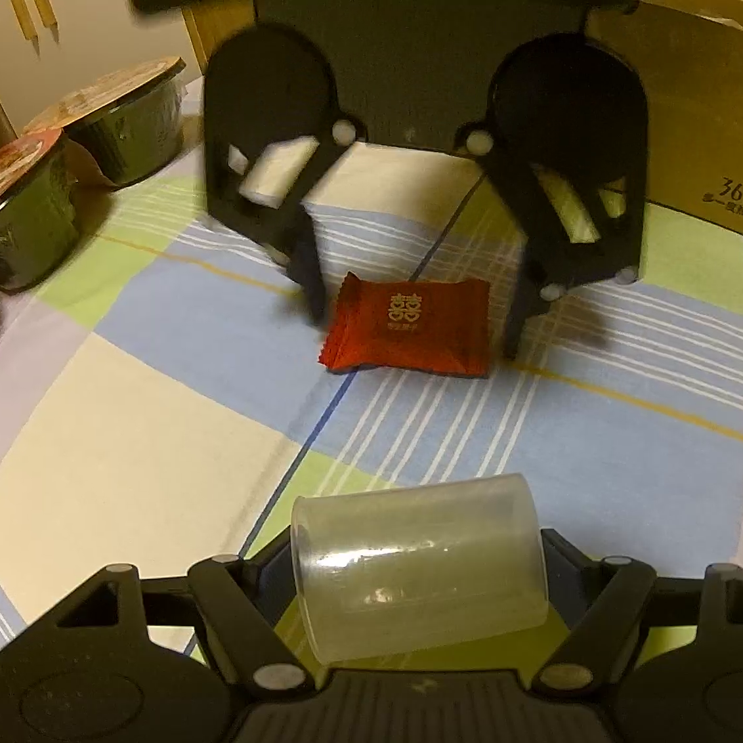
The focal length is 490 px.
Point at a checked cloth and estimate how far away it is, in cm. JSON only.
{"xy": [106, 407], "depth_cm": 20.5}
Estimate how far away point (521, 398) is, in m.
0.19
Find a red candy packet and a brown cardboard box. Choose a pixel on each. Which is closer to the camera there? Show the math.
Red candy packet: pixel (411, 325), depth ≈ 20.7 cm
Brown cardboard box: pixel (729, 132), depth ≈ 18.6 cm
Depths: 18.6 < 20.7
Closer: brown cardboard box
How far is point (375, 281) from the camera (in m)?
0.22
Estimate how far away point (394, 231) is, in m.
0.25
